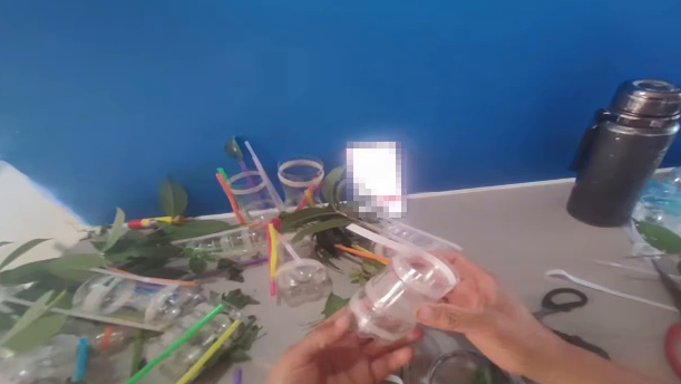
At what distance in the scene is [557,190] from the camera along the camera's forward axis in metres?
0.55

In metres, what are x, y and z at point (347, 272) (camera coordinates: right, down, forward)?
(0.012, 0.141, 0.489)

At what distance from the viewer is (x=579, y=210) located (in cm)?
51.5

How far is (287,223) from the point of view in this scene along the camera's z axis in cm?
52.7

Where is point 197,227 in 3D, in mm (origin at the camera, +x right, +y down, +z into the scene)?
(-239, 78, 641)

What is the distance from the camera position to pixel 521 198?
561mm

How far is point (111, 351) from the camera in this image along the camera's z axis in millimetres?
442

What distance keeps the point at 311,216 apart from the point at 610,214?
43.7cm

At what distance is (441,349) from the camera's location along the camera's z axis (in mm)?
380

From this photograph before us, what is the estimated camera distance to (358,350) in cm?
35.1

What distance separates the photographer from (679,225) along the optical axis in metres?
0.42

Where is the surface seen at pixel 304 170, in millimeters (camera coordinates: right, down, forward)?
(-49, -41, 513)

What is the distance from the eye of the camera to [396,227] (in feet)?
1.57
